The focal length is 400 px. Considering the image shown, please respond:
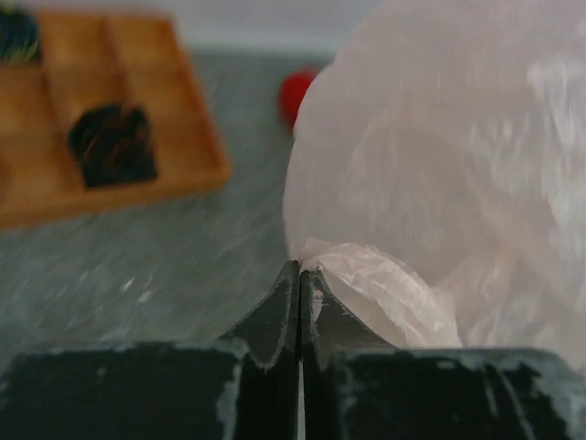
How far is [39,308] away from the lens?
414 mm

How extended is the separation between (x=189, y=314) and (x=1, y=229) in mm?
217

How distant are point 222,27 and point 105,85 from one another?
23.1 cm

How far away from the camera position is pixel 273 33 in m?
0.699

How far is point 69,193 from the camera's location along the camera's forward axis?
0.463m

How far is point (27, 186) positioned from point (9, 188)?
1.6cm

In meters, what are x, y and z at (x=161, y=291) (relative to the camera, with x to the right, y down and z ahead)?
(-0.154, 0.084, 0.471)

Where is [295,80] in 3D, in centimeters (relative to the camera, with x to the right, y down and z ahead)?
(0.4, -23.0, 65.2)

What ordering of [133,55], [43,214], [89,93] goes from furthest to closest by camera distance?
[133,55], [89,93], [43,214]

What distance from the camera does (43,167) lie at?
1.523 feet

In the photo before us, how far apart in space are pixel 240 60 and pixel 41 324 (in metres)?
0.488

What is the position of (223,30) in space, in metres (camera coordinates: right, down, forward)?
(-0.114, -0.312, 0.656)

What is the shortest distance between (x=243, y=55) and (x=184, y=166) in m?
0.256

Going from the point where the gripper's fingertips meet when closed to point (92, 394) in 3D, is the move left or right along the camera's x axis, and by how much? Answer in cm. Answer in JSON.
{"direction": "left", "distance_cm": 1.9}

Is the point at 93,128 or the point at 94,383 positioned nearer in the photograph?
the point at 94,383

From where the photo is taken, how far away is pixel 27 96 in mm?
482

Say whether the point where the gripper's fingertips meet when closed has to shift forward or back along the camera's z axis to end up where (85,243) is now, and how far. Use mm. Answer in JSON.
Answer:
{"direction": "forward", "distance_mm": 308}

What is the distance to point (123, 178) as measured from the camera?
445mm

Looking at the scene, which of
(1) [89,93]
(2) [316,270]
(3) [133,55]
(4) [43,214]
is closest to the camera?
(2) [316,270]

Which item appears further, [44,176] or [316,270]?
[44,176]

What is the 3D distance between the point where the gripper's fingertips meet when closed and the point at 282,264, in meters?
0.407

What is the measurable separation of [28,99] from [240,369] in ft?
1.869

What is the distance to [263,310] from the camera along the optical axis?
0.097 m

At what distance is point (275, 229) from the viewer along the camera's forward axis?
569mm

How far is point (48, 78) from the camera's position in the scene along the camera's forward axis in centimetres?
47.6

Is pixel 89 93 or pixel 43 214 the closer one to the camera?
pixel 43 214

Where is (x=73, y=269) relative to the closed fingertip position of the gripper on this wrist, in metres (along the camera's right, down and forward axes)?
(-0.245, 0.035, 0.293)
